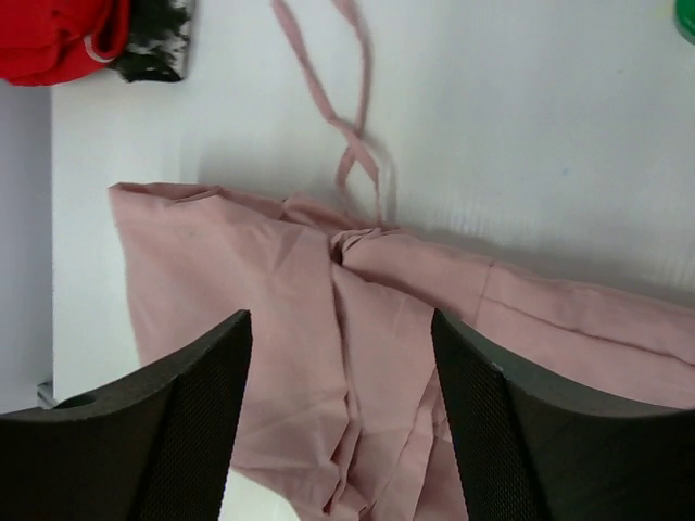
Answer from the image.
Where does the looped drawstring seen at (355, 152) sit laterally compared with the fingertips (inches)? 0.4 in right
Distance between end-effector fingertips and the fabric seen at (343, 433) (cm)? 17.4 cm
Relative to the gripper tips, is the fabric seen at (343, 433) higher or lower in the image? lower
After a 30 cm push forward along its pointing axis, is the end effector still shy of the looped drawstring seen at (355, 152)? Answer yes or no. no
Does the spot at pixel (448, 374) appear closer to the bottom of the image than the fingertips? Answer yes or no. yes
